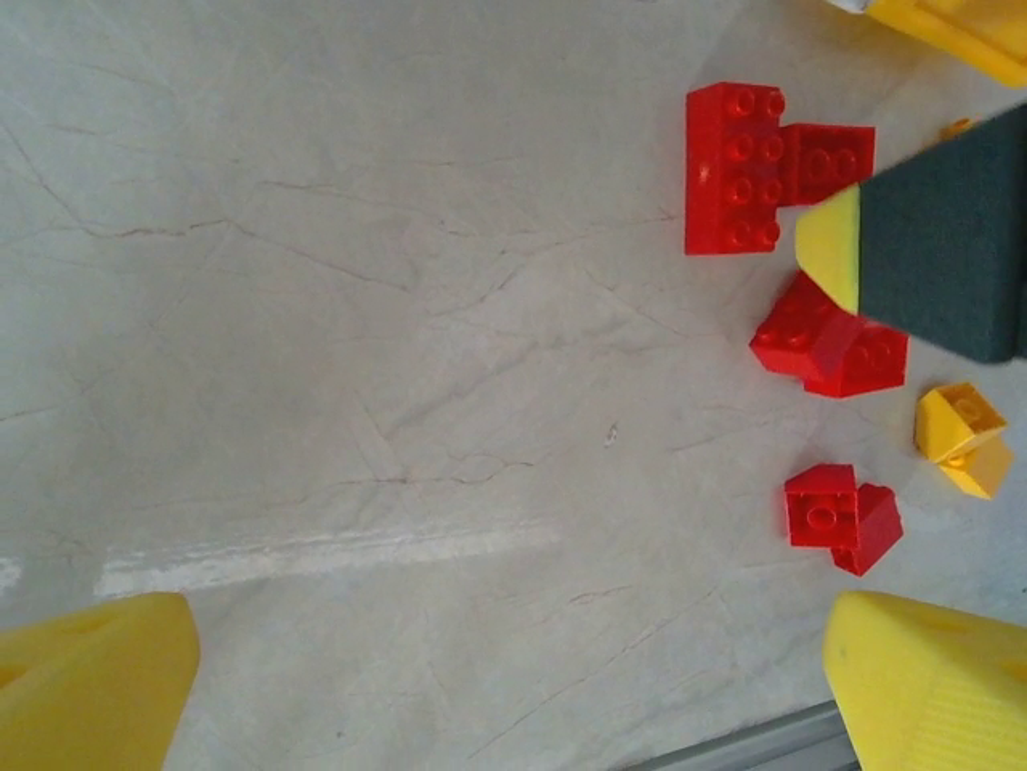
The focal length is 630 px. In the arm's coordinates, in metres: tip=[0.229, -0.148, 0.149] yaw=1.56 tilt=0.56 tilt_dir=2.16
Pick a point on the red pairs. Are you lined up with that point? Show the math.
Red pairs: pixel (843, 516)
Going straight down, the gripper lands at: (323, 441)
Error right in the picture ~ 0.238 m
Error up in the picture ~ -0.060 m
Picture right, in the arm's axes = (cos(yaw), sin(yaw)) = (cos(1.56), sin(1.56)) = (0.011, 1.000)
Picture up, in the arm's axes = (-sin(yaw), cos(yaw)) = (-1.000, 0.011)
Move = error right * picture right + error up * picture up = 0.238 * (0.011, 1.000) + (-0.060) * (-1.000, 0.011) = (0.063, 0.237) m
Goal = tip + move = (0.229, -0.148) + (0.063, 0.237) = (0.292, 0.089) m
Length of the move = sqrt(0.063**2 + 0.237**2) = 0.245 m
Lined up (within 0.02 m)? 0.245 >= 0.02, so no
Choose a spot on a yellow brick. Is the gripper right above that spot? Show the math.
Yellow brick: pixel (963, 437)
Going straight down, the gripper lands at: (323, 441)
Error right in the picture ~ 0.322 m
Error up in the picture ~ -0.030 m
Picture right, in the arm's axes = (cos(yaw), sin(yaw)) = (cos(1.56), sin(1.56)) = (0.011, 1.000)
Picture up, in the arm's axes = (-sin(yaw), cos(yaw)) = (-1.000, 0.011)
Move = error right * picture right + error up * picture up = 0.322 * (0.011, 1.000) + (-0.030) * (-1.000, 0.011) = (0.034, 0.322) m
Goal = tip + move = (0.229, -0.148) + (0.034, 0.322) = (0.263, 0.174) m
Length of the move = sqrt(0.034**2 + 0.322**2) = 0.324 m
Lined up (within 0.02 m)? 0.324 >= 0.02, so no
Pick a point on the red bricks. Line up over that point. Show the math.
Red bricks: pixel (735, 169)
Going straight down, the gripper lands at: (323, 441)
Error right in the picture ~ 0.154 m
Error up in the picture ~ 0.094 m
Picture right, in the arm's axes = (cos(yaw), sin(yaw)) = (cos(1.56), sin(1.56)) = (0.011, 1.000)
Picture up, in the arm's axes = (-sin(yaw), cos(yaw)) = (-1.000, 0.011)
Move = error right * picture right + error up * picture up = 0.154 * (0.011, 1.000) + 0.094 * (-1.000, 0.011) = (-0.092, 0.155) m
Goal = tip + move = (0.229, -0.148) + (-0.092, 0.155) = (0.137, 0.007) m
Length of the move = sqrt((-0.092)**2 + 0.155**2) = 0.180 m
Lined up already (within 0.02 m)? 0.180 >= 0.02, so no
